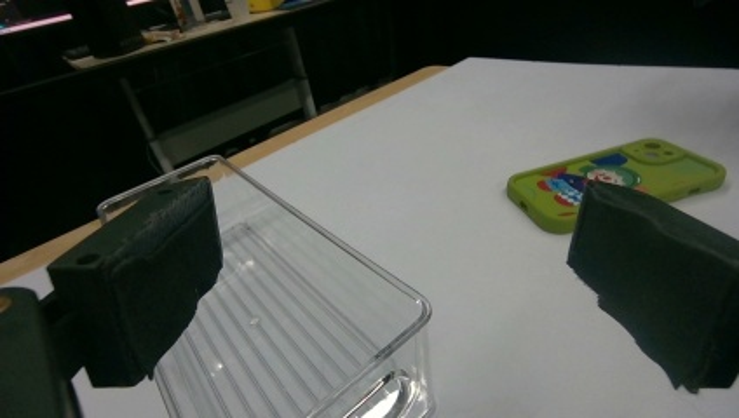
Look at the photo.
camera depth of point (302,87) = 1868mm
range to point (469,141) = 429mm
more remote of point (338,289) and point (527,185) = Point (527,185)
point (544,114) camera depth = 458mm
